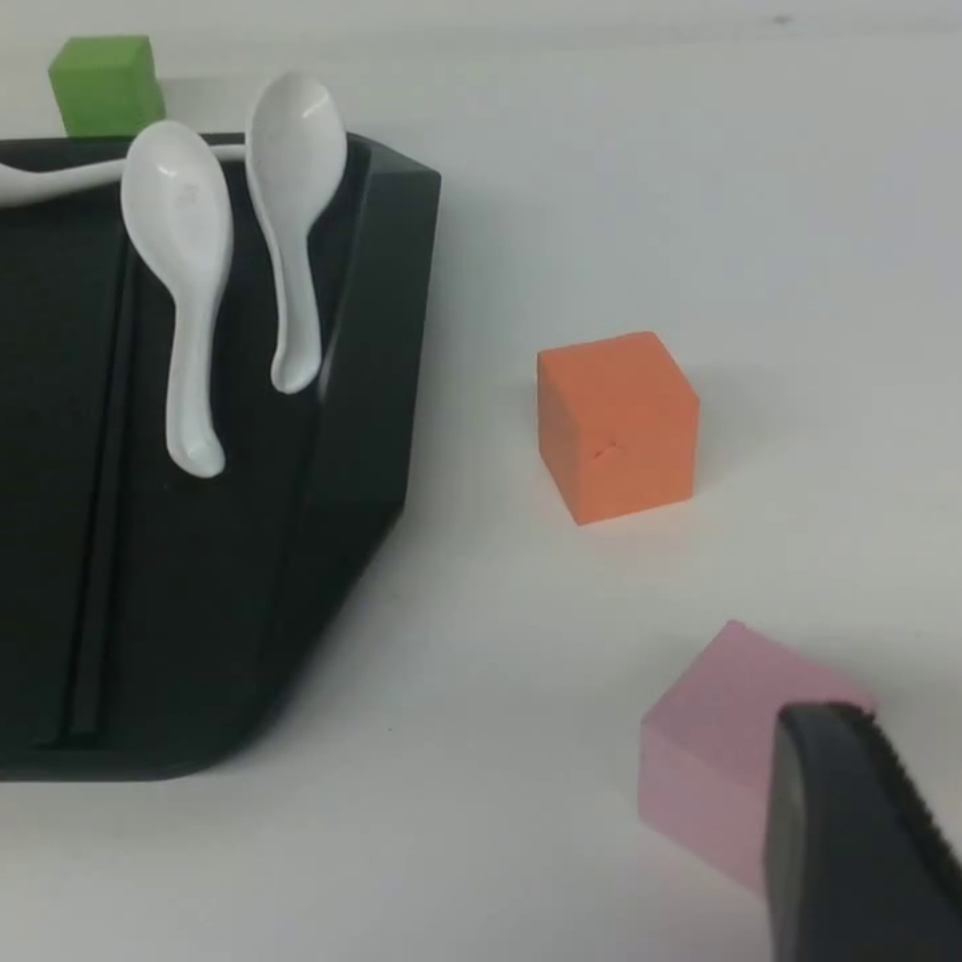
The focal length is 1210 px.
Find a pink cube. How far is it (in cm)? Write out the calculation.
Pixel: (724, 750)
Opposite edges: (676, 842), (800, 653)
Size in the image = √((800 - 676)² + (842 - 653)²) = 226 px
True size ≈ 4.8 cm
Distance = focal length × true size / size in the image = 1210 × 4.8 / 226 = 25.7 cm
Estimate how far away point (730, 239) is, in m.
0.454
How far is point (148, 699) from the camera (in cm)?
28.9
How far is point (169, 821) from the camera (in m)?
0.275
